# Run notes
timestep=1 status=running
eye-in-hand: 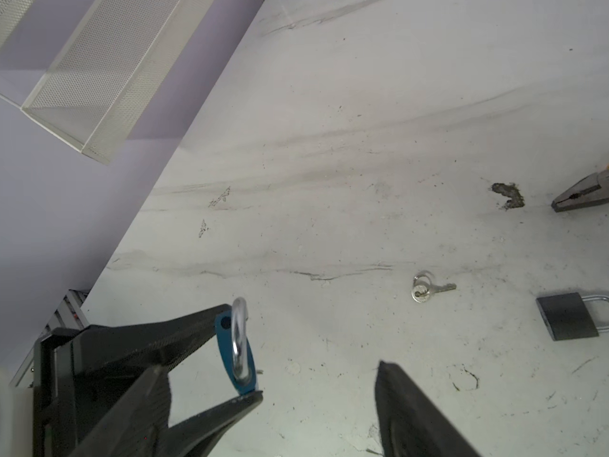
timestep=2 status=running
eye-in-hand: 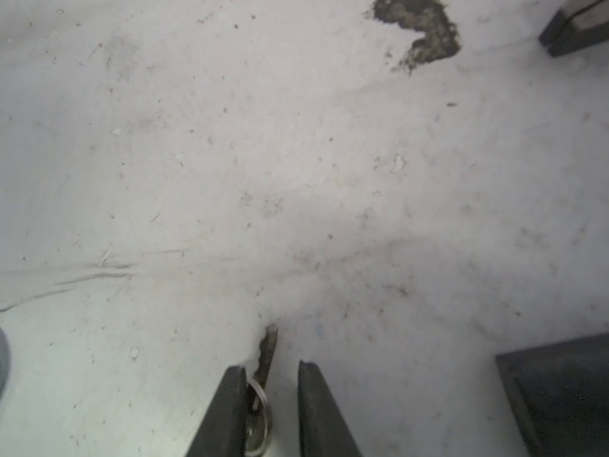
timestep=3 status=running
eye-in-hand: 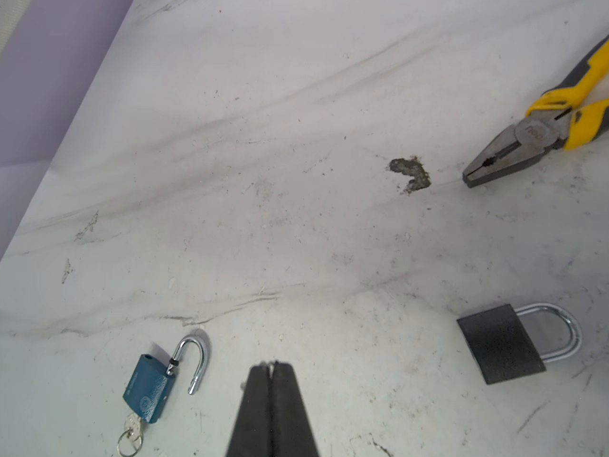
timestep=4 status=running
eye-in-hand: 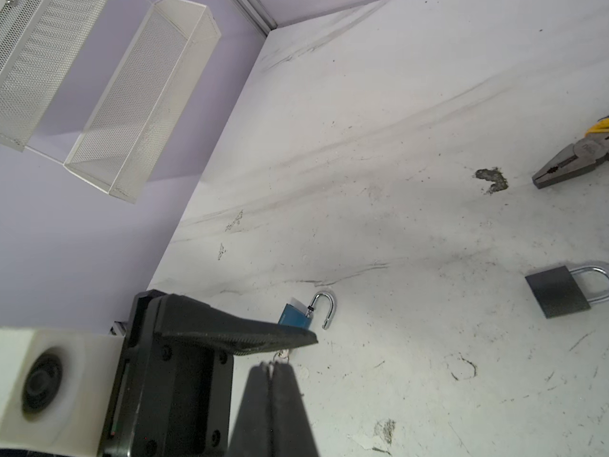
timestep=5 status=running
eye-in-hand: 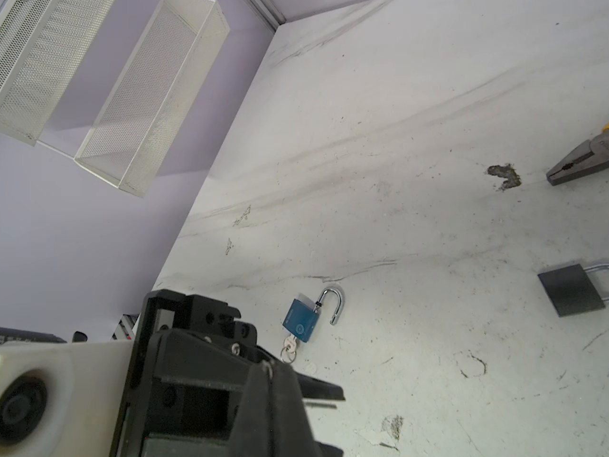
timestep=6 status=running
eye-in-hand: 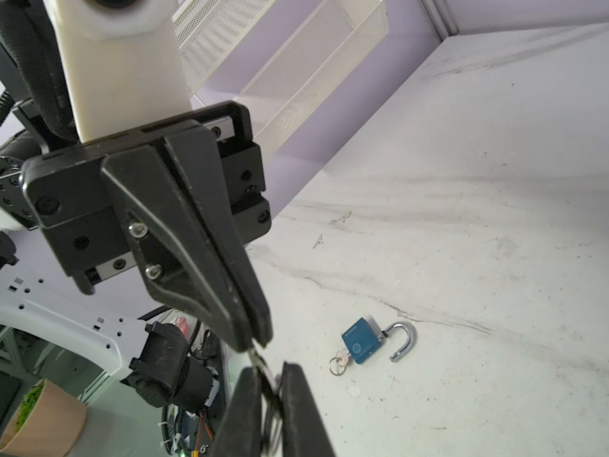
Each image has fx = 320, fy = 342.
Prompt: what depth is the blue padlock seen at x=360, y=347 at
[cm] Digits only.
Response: 38.8

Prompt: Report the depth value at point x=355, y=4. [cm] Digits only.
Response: 54.6

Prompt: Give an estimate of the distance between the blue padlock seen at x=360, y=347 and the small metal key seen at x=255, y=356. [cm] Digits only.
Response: 31.8

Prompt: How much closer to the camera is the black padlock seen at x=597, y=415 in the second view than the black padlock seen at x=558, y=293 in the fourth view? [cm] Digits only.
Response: 19.5

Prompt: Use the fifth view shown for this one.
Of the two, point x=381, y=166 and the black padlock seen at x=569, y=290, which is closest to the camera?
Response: black padlock seen at x=569, y=290

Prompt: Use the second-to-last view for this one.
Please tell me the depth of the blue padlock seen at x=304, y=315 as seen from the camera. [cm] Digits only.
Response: 39.8

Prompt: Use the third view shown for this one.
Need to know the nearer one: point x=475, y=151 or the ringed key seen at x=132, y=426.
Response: point x=475, y=151

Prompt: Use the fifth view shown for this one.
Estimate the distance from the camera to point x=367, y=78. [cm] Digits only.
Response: 48.4

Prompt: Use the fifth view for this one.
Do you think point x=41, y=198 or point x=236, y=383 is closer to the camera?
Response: point x=236, y=383

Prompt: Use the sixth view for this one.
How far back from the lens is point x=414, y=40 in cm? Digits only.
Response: 69.9

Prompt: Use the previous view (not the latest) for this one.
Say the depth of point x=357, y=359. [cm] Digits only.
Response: 36.0

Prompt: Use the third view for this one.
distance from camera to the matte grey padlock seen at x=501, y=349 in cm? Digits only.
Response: 18.5

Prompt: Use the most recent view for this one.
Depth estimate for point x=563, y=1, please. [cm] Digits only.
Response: 49.9

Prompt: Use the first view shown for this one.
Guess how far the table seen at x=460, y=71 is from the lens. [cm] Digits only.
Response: 40.2

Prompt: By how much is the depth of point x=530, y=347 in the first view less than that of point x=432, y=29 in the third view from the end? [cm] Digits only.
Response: 14.0

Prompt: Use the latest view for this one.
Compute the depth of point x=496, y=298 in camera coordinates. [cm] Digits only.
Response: 34.3

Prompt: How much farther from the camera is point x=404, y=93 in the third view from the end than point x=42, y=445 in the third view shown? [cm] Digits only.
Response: 12.8

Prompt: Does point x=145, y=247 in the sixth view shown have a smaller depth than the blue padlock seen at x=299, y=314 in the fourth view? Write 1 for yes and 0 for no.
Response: 1

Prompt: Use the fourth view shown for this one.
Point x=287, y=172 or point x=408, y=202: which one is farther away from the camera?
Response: point x=287, y=172

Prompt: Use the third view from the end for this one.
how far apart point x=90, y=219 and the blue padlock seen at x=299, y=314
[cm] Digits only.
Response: 45.1

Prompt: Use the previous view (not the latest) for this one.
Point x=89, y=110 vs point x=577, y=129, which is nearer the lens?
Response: point x=577, y=129

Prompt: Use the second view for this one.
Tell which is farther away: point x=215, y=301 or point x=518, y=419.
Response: point x=215, y=301

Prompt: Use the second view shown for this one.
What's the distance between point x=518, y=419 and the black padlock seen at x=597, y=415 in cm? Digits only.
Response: 1.6

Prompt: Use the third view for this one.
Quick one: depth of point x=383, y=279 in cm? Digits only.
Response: 22.7

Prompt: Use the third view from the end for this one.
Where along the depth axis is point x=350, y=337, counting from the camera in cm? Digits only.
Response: 36.8

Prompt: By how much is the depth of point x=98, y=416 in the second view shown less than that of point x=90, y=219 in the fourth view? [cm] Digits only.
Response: 45.3

